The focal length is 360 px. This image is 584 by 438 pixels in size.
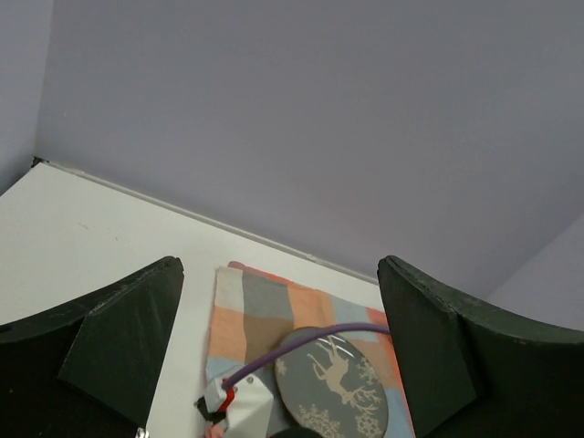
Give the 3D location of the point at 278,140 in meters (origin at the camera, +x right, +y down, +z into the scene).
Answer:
(-0.031, -0.165, 0.709)

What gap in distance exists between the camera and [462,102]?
68.6 cm

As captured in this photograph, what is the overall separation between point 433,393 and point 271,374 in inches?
19.22

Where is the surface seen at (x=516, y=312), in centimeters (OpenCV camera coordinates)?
(59.2, 23.6, 94.5)

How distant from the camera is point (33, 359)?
0.066 meters

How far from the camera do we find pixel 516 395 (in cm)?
6.1

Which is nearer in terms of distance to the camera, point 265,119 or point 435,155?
point 265,119

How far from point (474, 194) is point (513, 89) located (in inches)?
9.30

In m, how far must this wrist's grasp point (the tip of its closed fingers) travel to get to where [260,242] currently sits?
0.677

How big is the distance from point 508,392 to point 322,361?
1.934ft

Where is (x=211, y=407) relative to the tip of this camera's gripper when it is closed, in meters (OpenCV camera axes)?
(-0.059, 0.126, 0.125)

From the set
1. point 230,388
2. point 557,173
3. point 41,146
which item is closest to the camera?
point 230,388

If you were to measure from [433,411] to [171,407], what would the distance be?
0.433 m

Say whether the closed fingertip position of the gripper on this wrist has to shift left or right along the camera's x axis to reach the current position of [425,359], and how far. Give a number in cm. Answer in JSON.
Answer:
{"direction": "right", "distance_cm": 4.3}

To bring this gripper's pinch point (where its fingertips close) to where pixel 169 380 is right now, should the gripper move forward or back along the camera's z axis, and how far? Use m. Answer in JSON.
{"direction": "forward", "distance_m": 0.317}

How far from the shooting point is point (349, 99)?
2.196 feet

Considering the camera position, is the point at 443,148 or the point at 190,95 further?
the point at 443,148

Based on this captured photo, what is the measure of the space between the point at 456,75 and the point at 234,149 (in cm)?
44.1

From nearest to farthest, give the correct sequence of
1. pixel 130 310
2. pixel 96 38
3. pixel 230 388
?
pixel 130 310, pixel 230 388, pixel 96 38

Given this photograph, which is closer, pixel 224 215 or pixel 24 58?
pixel 24 58

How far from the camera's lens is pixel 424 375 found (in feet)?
0.336

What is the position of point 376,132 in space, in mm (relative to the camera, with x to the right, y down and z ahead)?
(163, -183, 712)

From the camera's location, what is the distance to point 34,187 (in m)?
0.608

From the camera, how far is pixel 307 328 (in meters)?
0.661

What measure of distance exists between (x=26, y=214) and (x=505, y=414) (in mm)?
675

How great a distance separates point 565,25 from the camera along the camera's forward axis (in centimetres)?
61.5

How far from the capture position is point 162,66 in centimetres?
61.5
